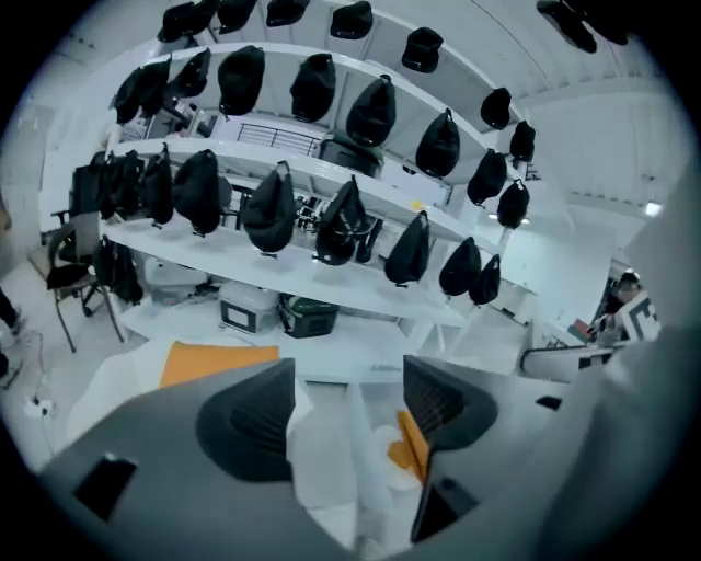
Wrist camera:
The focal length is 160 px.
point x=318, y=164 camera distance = 414 millimeters
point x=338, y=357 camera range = 860 millimeters
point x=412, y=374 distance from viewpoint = 82 millimeters
